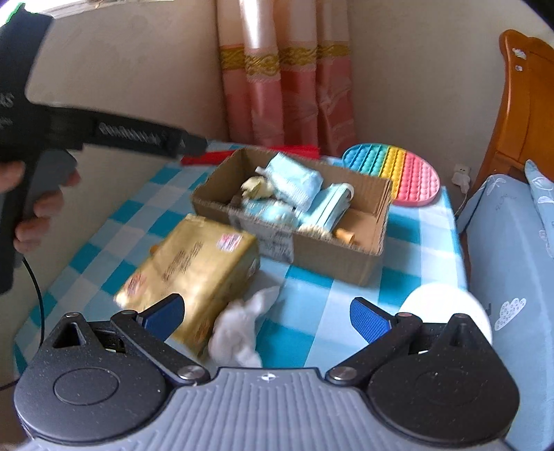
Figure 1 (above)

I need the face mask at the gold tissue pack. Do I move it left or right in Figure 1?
left
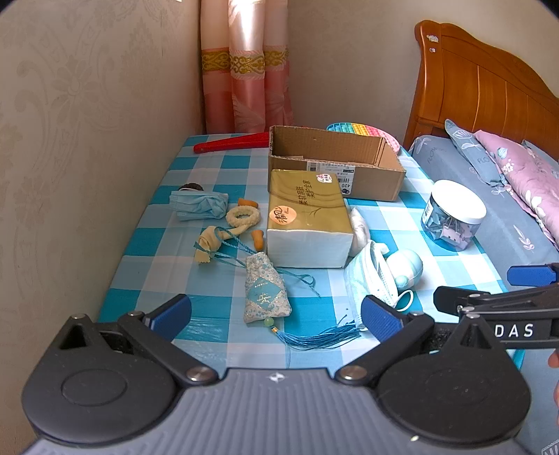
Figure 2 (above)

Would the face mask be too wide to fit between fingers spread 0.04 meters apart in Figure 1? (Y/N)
Y
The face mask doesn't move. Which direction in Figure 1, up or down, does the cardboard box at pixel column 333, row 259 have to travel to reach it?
up
